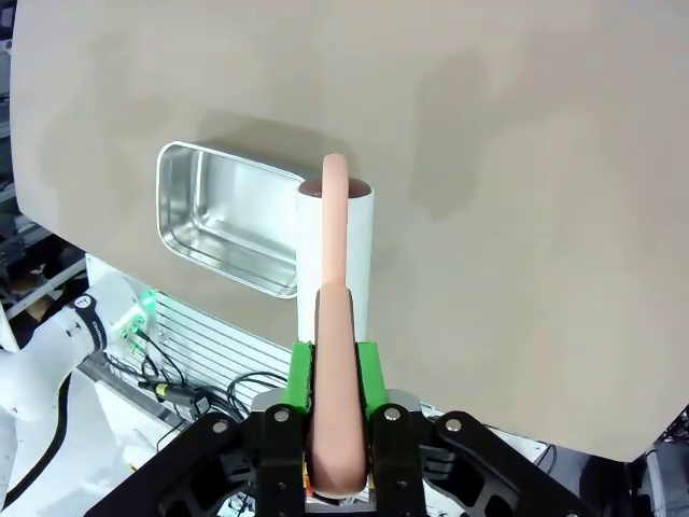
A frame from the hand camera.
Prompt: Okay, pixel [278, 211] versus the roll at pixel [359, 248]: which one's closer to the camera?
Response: roll at pixel [359, 248]

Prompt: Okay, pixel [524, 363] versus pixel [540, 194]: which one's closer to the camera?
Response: pixel [540, 194]

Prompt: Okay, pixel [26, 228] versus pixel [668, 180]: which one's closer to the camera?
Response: pixel [668, 180]

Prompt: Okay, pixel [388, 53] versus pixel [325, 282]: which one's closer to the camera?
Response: pixel [325, 282]

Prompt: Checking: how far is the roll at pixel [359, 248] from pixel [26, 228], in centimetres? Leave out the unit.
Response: 201.6

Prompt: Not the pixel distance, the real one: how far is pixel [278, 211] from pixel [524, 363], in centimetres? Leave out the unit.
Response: 31.4

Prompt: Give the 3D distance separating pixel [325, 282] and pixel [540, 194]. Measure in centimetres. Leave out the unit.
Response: 24.0

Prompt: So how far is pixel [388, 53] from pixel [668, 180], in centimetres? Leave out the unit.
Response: 28.0

